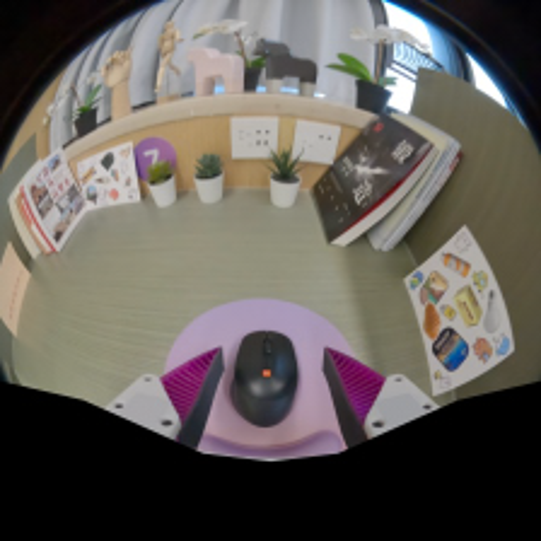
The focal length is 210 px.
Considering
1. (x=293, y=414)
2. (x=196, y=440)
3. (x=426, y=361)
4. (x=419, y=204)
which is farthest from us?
(x=419, y=204)

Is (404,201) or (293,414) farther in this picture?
(404,201)

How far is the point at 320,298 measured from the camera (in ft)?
0.94

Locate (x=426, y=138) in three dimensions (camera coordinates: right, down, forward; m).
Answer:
(0.219, -0.184, 0.186)

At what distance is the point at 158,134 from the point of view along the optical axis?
12.44 inches

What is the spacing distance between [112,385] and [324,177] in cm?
52.8

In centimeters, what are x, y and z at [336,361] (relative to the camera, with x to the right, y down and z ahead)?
(4.5, 6.2, 13.0)

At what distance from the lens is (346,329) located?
10.24 inches

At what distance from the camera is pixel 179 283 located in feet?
0.95

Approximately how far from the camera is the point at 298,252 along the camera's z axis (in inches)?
13.32

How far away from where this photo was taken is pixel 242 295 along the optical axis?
0.28 meters

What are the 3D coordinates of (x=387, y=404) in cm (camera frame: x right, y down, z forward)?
(5.3, 6.2, 7.0)

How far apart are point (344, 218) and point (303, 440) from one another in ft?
1.07

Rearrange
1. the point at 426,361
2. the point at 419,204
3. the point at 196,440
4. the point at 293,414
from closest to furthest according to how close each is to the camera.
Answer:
1. the point at 196,440
2. the point at 293,414
3. the point at 426,361
4. the point at 419,204

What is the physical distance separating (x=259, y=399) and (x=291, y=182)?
363 millimetres

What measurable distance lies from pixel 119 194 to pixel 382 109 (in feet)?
2.10

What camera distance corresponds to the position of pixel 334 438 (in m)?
0.16

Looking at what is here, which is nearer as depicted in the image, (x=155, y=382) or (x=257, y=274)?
(x=155, y=382)

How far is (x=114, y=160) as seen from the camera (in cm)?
33.0

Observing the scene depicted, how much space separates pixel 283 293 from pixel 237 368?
0.13m

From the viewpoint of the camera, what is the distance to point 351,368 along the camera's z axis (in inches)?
4.60

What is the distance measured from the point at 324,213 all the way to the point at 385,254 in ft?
0.46
